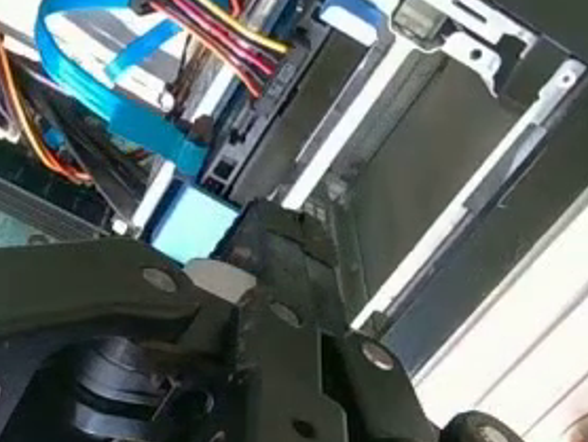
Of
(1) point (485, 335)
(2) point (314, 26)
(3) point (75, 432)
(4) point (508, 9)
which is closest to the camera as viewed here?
(3) point (75, 432)

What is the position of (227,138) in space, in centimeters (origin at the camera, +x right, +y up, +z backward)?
(-2.1, 2.5, -26.4)

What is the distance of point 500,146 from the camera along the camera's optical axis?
25.1 centimetres

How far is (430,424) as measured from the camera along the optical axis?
12.2 centimetres

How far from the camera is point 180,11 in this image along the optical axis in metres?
0.246

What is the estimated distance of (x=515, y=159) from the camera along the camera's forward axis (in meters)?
0.250

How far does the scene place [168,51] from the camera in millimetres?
395

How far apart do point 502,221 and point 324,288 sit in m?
0.120

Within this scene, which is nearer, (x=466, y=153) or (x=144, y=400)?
(x=144, y=400)

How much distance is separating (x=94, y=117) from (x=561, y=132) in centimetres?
20.0

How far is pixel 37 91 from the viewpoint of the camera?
0.346 meters

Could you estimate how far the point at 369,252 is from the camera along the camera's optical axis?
1.212 feet

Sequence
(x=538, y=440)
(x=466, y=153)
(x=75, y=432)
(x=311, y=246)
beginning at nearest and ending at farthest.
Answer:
(x=75, y=432), (x=311, y=246), (x=466, y=153), (x=538, y=440)

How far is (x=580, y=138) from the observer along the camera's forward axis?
24.3cm

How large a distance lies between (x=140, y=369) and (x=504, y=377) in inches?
16.91

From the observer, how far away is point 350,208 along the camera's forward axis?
42.3 centimetres

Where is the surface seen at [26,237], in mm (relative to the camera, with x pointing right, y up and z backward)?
(-142, -9, -437)

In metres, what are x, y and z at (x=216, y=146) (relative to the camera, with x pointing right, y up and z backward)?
(-0.025, 0.023, -0.268)

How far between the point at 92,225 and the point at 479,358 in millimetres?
241

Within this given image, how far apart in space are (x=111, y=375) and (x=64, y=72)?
129 millimetres

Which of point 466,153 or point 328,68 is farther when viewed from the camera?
point 466,153

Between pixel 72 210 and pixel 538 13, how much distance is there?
0.245m

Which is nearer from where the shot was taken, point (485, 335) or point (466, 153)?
point (466, 153)
